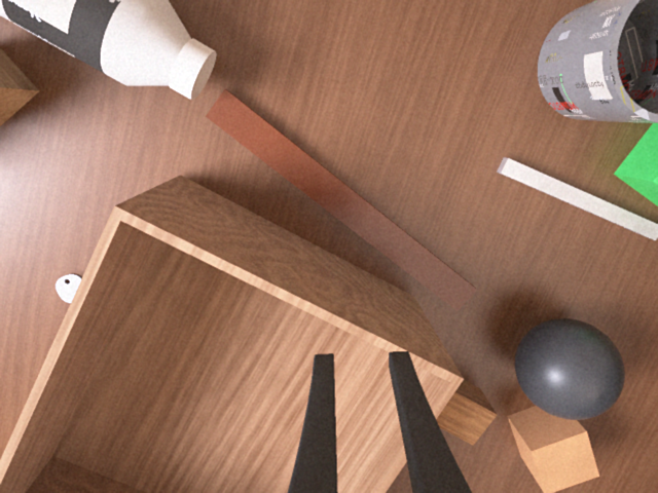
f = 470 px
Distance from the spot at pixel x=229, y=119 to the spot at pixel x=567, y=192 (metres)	0.225m
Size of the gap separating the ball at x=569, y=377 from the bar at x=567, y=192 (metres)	0.071m
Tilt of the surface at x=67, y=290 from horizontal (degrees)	0°
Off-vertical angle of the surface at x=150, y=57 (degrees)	57°
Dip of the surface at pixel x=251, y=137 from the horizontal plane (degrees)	0°
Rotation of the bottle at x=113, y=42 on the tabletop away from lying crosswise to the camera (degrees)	30°
